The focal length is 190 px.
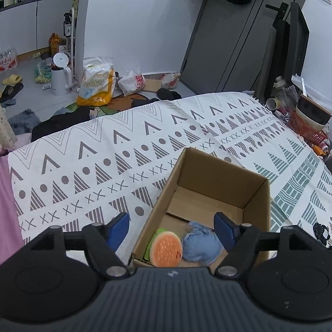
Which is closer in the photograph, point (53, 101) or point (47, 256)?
point (47, 256)

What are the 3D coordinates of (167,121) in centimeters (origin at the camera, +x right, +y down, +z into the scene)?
(0.4, -11.1, 46.7)

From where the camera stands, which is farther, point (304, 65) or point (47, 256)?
point (304, 65)

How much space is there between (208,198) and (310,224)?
0.903 feet

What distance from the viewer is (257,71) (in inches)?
41.49

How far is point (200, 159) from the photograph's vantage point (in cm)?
30.7

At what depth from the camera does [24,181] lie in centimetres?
28.4

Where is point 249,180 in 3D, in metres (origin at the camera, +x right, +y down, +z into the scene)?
(0.138, 0.025, 0.294)

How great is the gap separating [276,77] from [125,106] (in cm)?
92.0

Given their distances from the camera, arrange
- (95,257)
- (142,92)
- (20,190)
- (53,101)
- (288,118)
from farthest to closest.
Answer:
1. (142,92)
2. (53,101)
3. (288,118)
4. (20,190)
5. (95,257)

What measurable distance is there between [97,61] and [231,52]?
36.36 inches

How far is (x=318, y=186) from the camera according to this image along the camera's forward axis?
1.425 ft

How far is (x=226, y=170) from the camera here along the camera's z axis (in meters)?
0.300

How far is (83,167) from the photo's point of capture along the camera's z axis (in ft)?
1.120

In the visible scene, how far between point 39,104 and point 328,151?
1764 millimetres

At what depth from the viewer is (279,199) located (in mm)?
375

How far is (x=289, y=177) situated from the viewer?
438 millimetres
